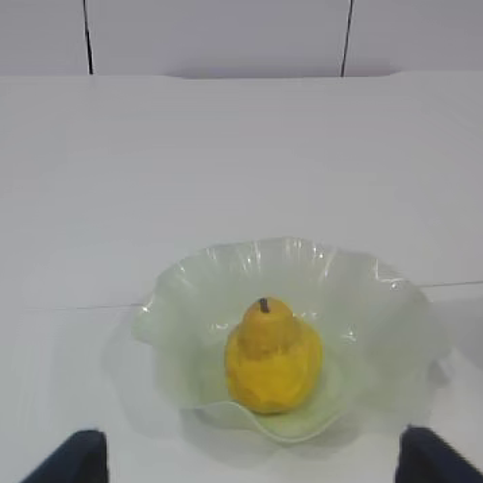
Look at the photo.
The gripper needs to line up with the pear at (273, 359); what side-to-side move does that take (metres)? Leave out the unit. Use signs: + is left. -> -0.018
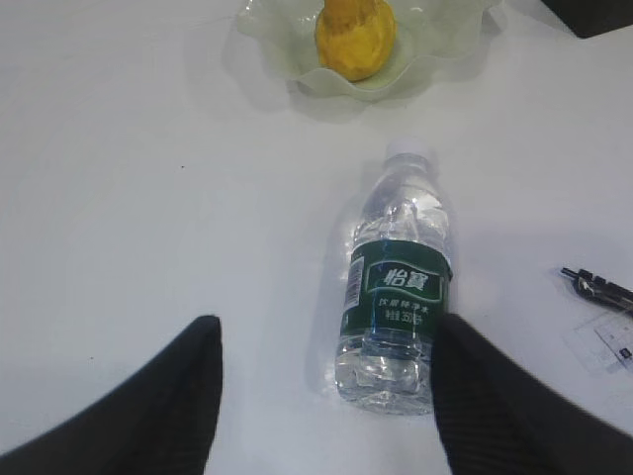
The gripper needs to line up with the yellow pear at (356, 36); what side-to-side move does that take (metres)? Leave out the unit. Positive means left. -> -0.027
